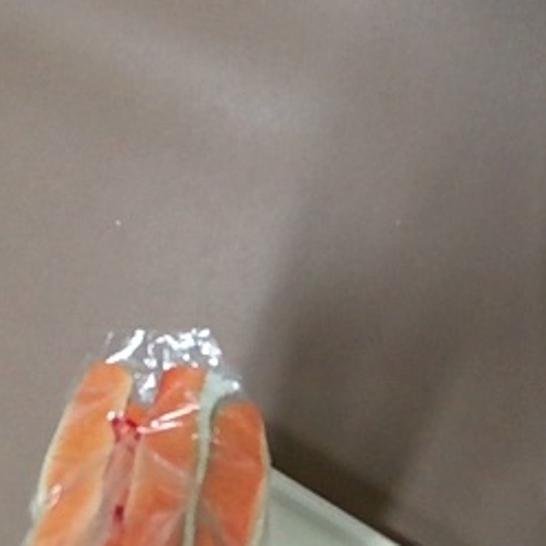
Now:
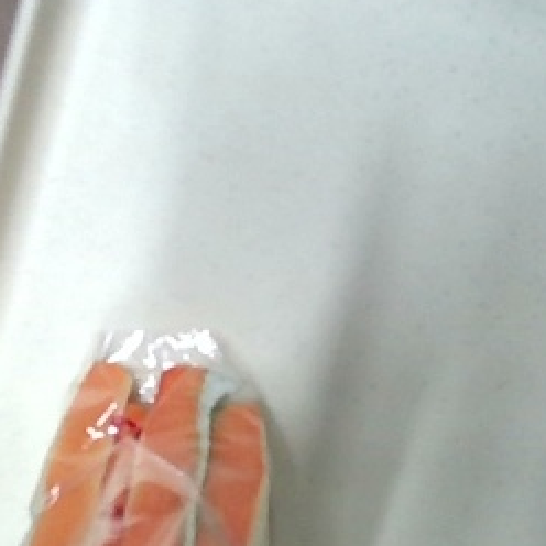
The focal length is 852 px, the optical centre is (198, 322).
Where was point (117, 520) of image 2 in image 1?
moved
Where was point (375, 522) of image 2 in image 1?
out of view
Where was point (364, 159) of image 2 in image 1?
out of view
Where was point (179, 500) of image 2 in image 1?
moved
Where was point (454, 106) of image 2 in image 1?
out of view
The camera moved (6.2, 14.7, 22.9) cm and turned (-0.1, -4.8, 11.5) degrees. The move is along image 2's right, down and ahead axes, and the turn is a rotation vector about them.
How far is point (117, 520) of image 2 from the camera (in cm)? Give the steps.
In image 1: it moved, so can't triangulate
Depth by eye ≈ 13.7 cm
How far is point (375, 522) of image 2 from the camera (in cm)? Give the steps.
In image 1: out of view, so can't triangulate
Depth by eye ≈ 18.7 cm
